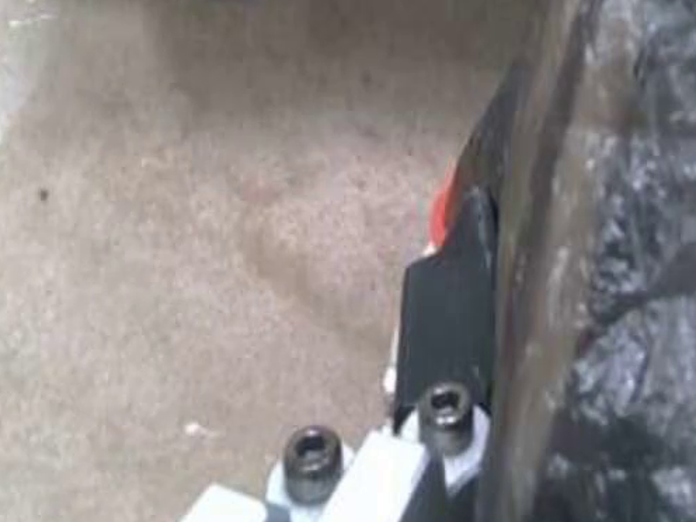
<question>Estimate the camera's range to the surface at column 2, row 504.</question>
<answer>approximately 44.2cm</answer>
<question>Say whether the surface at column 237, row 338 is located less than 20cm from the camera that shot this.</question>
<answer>no</answer>
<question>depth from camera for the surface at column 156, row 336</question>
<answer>approximately 48.5cm</answer>
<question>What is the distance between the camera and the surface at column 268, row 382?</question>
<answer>approximately 47.3cm</answer>
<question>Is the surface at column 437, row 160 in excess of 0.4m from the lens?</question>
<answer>yes</answer>
